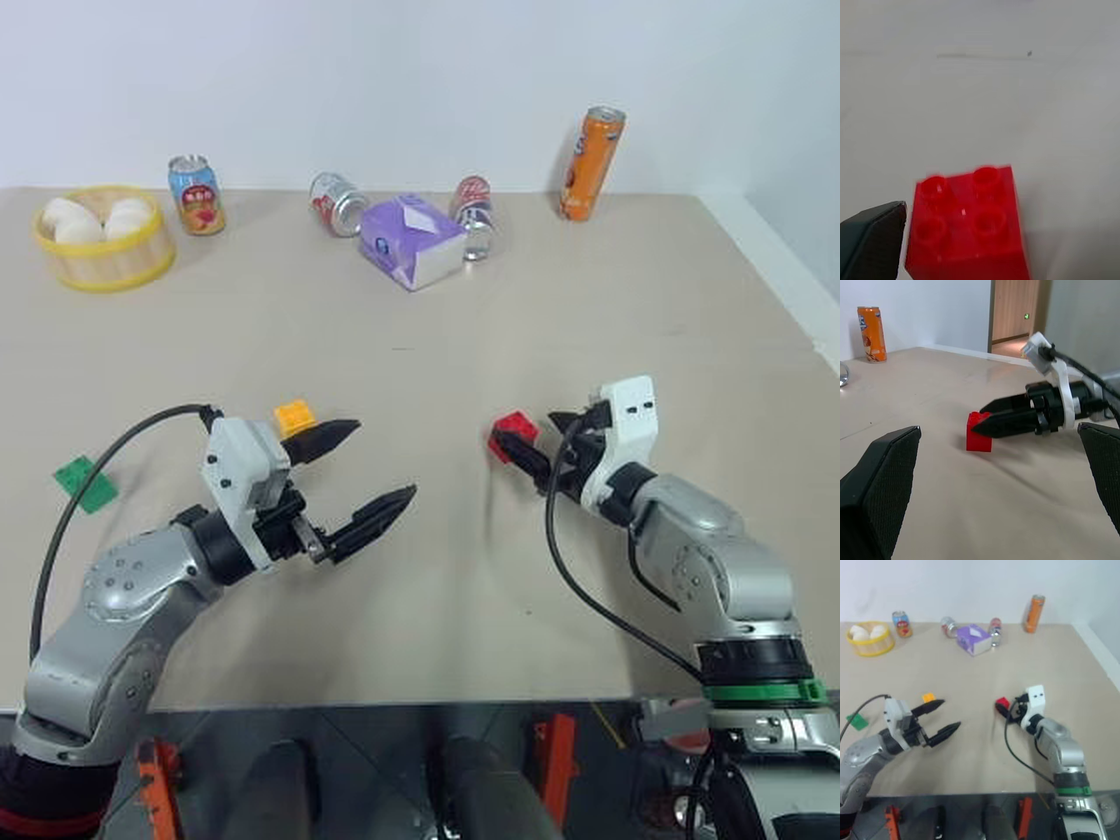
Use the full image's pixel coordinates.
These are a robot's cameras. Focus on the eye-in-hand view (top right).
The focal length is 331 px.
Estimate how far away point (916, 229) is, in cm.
8.9
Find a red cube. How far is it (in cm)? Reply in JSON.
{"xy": [972, 241], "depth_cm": 8.5}
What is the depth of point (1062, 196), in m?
0.13
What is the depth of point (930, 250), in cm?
8.6
